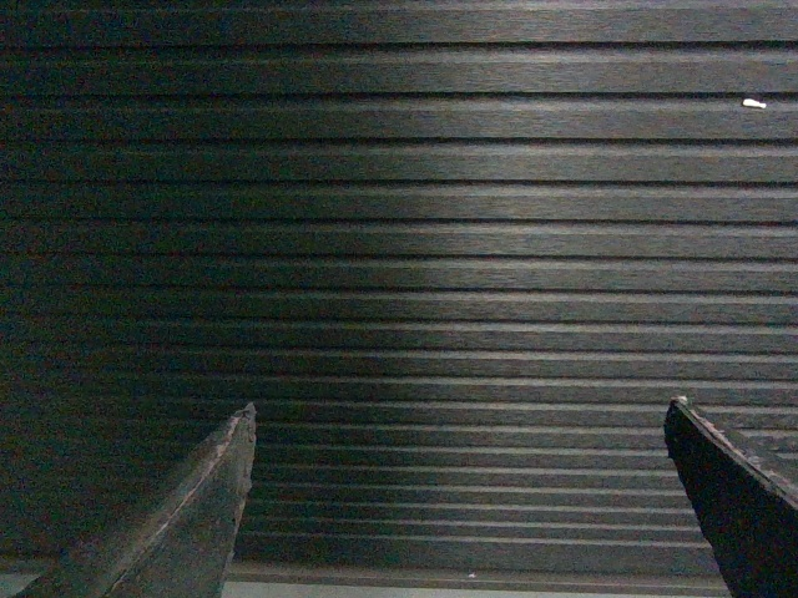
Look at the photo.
vertical aim offset for the tiny white fleck at (754, 102), gripper frame - 3 centimetres up
lateral correction for the tiny white fleck at (754, 102) - right
